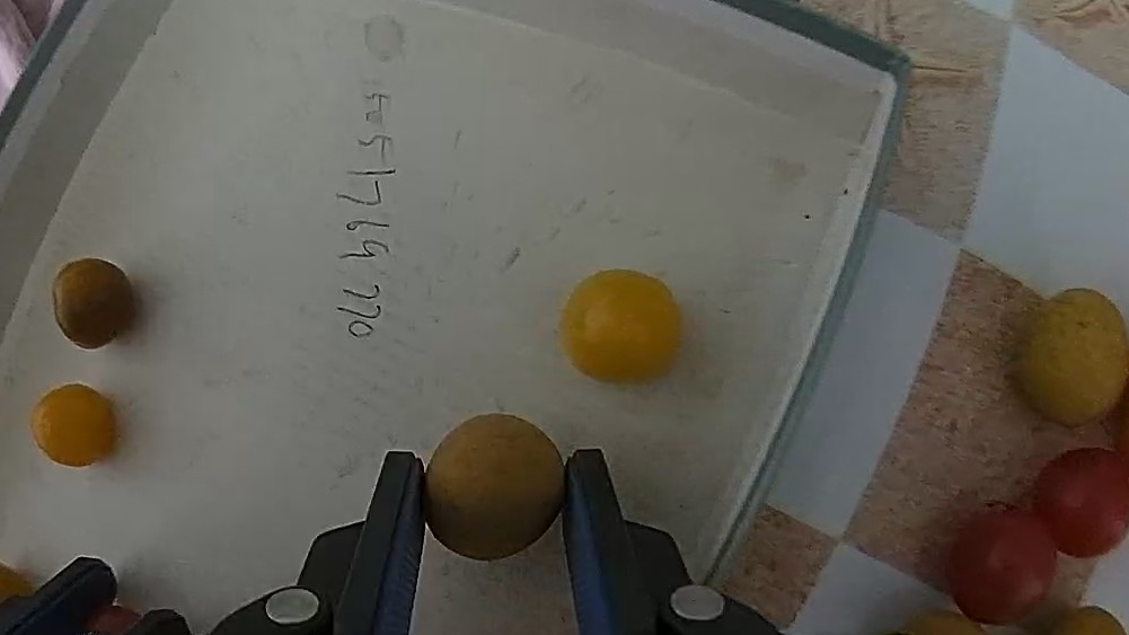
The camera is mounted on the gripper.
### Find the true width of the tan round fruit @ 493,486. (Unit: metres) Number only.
0.023

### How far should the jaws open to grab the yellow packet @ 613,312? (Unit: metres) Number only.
Not found

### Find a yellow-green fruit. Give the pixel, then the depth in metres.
1074,356, 0.094 m

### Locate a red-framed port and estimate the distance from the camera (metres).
Not found

